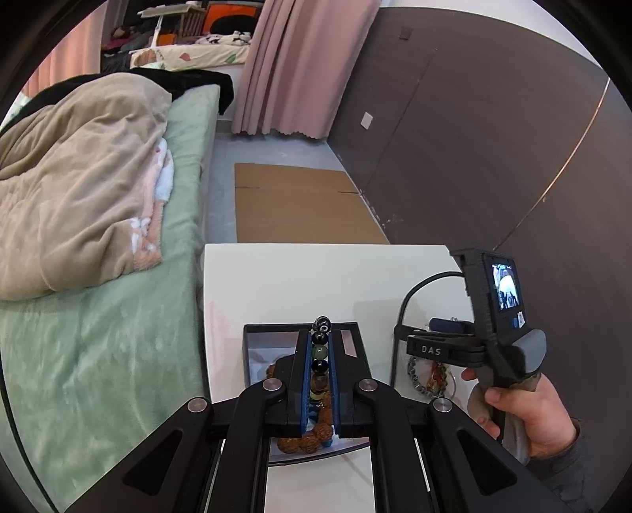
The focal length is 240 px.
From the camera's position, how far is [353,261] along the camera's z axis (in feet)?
1.163

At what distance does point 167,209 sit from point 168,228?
43mm

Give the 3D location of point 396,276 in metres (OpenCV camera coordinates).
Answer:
(0.121, 0.004, 0.362)

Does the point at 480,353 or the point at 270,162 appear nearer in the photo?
the point at 480,353

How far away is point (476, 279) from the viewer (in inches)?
6.79

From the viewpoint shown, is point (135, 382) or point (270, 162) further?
point (270, 162)

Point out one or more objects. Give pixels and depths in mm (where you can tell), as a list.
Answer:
- dark wall (474,158): 649 mm
- green sheet (98,335)
- open black jewelry box (252,335): 202 mm
- brown bead bracelet (304,438)

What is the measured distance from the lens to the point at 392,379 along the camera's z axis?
0.259 m

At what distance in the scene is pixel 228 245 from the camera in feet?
1.002

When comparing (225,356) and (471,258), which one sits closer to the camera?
(471,258)

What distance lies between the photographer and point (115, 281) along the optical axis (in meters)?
0.222

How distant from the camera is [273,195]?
1116 mm

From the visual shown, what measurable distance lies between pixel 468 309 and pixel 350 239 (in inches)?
29.35

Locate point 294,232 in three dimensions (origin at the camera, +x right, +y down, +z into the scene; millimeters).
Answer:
(-98, -173, 1002)

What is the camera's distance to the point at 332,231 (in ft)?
3.510

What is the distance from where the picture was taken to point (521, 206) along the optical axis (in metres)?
0.517

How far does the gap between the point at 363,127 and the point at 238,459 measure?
5.021 ft

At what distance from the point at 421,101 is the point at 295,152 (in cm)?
88.8
